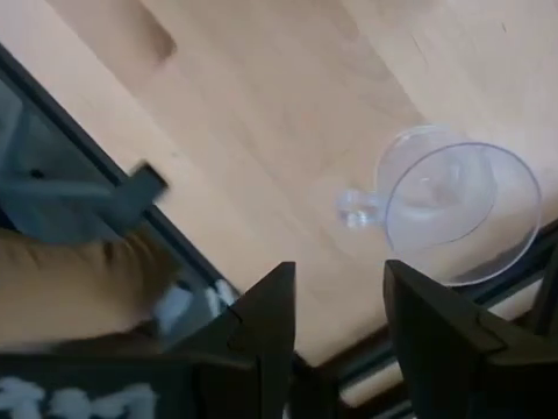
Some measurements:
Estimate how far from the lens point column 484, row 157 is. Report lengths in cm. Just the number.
24.9
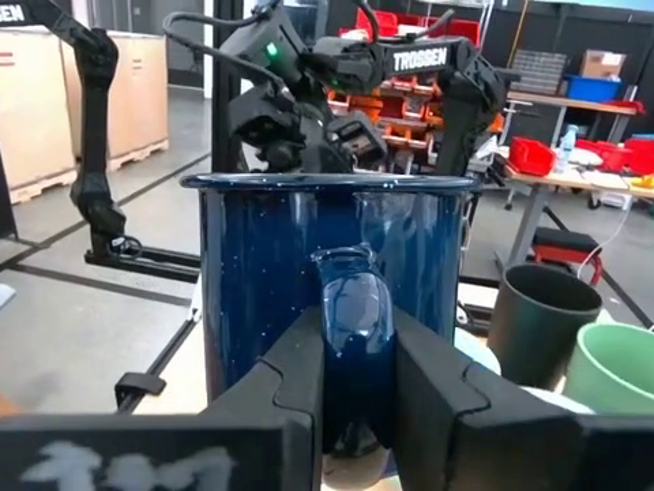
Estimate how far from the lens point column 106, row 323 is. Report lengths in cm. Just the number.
199.5
